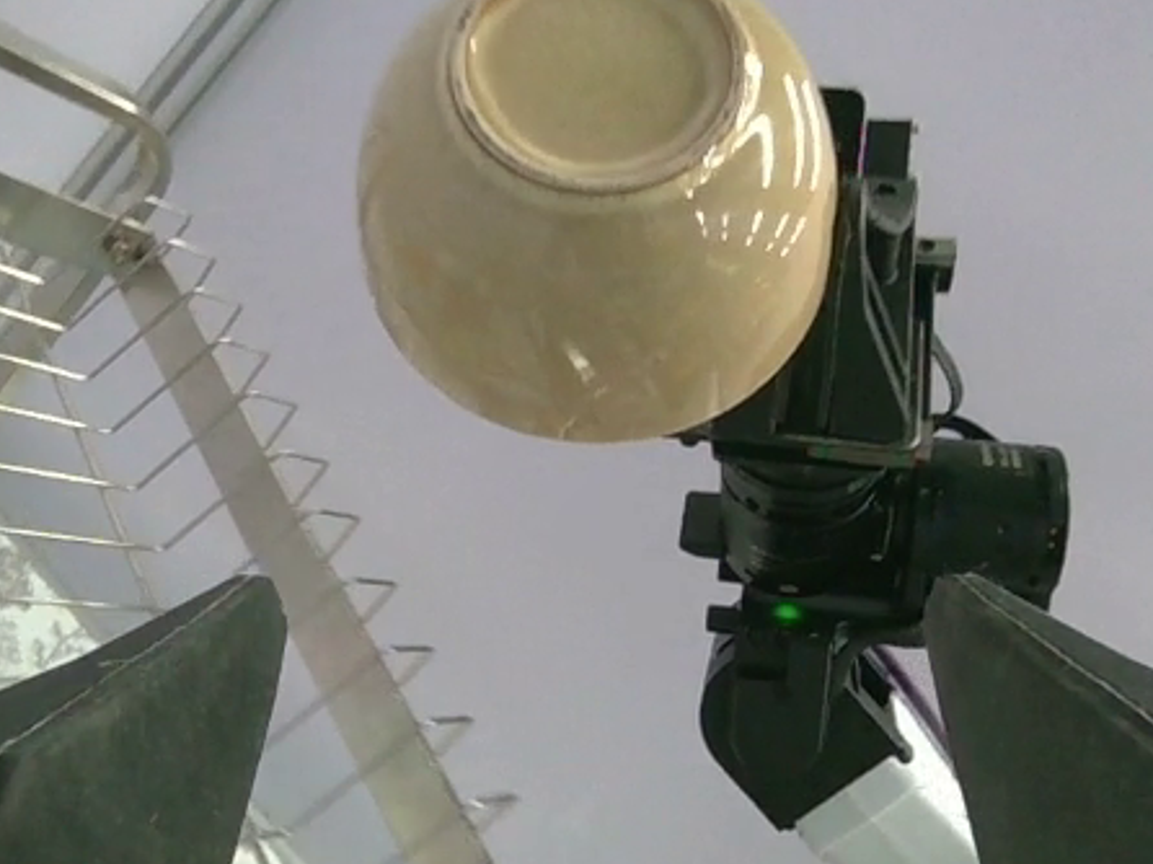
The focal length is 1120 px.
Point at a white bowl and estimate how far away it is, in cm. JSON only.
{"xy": [601, 174], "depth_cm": 21.5}
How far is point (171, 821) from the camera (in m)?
0.11
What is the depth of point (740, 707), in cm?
39.6
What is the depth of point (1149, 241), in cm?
67.5
